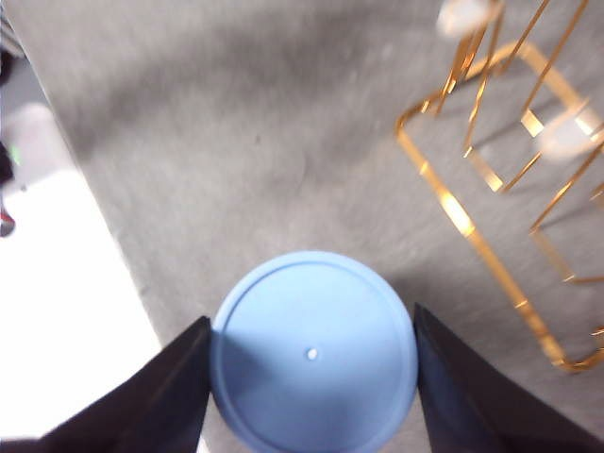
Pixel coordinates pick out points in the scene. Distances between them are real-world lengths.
Please determine how far apart the point at <372, 130> and the point at <55, 364> are.
My estimate is 32.8 centimeters.
What's the camera depth reading for the point at <263, 411>?
10.5 centimeters, roughly.
Compare the depth of the point at <204, 380> and the point at <372, 130>; which is closer to the camera?
That's the point at <204, 380>.
How far is the point at <263, 411> from the point at <204, 380>?
They're about 2.0 centimeters apart.
How far does the camera sit from the point at <55, 364>?
The point at <55, 364> sits about 35.3 centimeters away.
So how far is the point at <439, 98> from the point at <71, 255>?
Around 34.5 centimeters, point to point.
